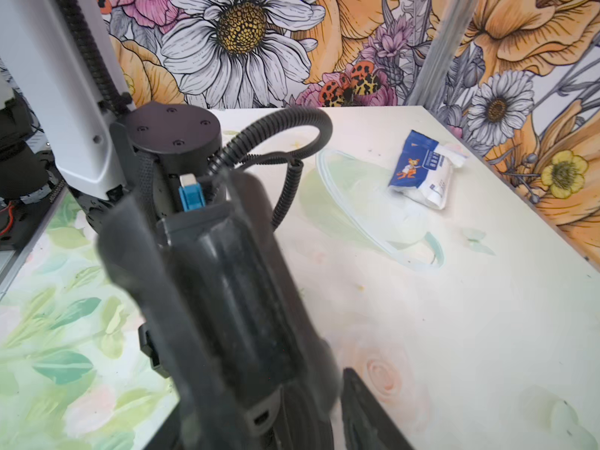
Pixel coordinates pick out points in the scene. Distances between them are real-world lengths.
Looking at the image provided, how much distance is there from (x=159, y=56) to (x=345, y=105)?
0.427 m

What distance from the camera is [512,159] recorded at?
486mm

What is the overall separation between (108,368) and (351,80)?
26.12 inches

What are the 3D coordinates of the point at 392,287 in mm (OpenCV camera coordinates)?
(106, 69, 303)

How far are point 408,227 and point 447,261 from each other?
0.062 meters

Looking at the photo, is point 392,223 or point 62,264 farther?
point 392,223

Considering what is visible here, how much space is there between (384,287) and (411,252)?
0.225ft

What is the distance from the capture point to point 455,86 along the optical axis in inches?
23.37

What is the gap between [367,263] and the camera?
1.057 feet

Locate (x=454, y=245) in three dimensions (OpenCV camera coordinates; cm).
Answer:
(20.6, 2.7, 36.0)

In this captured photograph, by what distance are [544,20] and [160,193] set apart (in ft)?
1.972

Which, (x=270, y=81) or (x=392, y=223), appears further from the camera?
(x=270, y=81)

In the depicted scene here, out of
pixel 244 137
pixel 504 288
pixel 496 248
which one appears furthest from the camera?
pixel 496 248

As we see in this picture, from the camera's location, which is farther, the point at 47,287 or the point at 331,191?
the point at 331,191

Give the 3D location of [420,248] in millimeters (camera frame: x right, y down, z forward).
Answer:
(157, 30, 349)

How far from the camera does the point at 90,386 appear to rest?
19.8cm

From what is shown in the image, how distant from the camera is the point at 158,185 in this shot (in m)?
0.158

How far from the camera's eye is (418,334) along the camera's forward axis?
0.270 metres

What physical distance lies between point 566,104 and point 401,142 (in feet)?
0.713

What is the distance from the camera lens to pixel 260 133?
5.09 inches

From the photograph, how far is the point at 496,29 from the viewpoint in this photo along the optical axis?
506mm

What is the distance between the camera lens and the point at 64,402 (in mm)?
188

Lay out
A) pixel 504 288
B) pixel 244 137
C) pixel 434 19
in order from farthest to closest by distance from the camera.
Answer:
1. pixel 434 19
2. pixel 504 288
3. pixel 244 137
